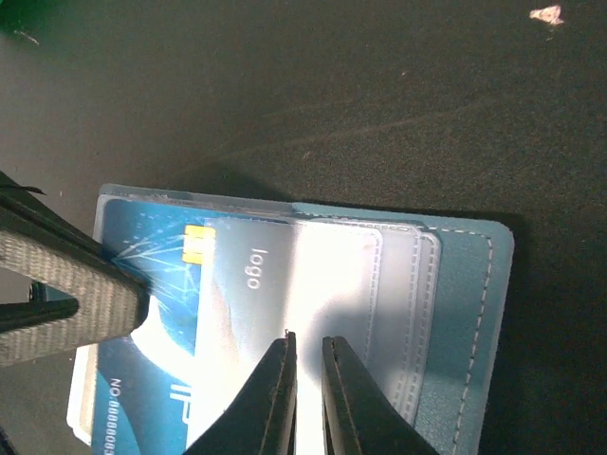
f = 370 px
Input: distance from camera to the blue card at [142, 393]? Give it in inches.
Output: 4.3
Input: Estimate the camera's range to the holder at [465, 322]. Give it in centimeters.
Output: 8.5
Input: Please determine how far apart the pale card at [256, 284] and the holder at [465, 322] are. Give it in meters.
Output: 0.053
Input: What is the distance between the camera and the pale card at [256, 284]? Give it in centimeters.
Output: 10.3
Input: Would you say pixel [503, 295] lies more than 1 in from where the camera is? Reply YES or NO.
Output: YES
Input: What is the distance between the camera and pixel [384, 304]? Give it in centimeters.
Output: 9.2
